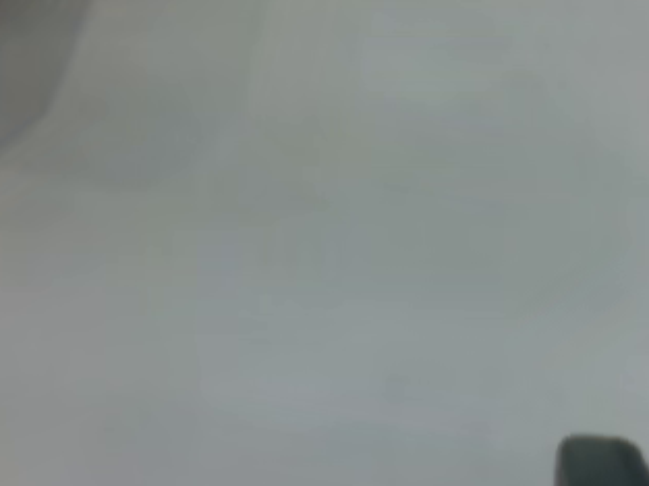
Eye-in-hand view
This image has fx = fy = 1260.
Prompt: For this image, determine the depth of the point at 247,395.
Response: 42.7cm

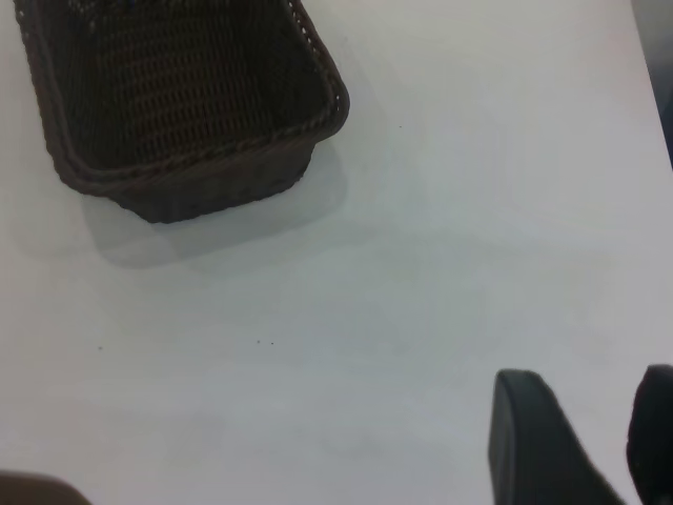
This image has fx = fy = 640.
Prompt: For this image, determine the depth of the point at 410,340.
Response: 46.3cm

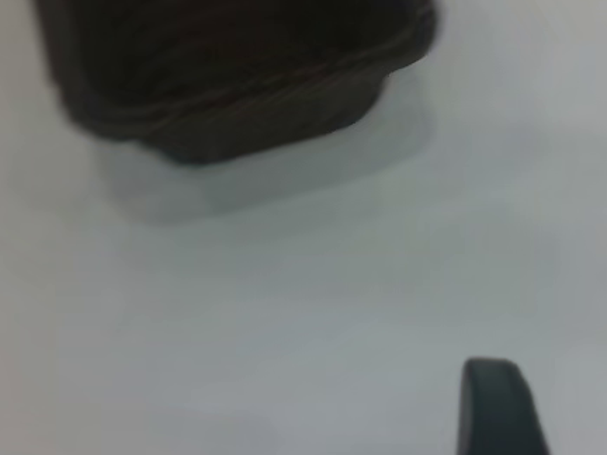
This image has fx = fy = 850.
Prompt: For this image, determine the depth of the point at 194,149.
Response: 46.4cm

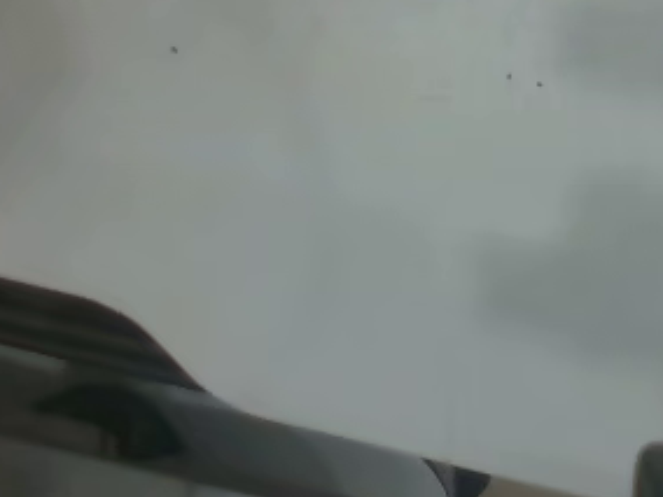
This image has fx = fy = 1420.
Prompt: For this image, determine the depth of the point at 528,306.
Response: 45.3cm

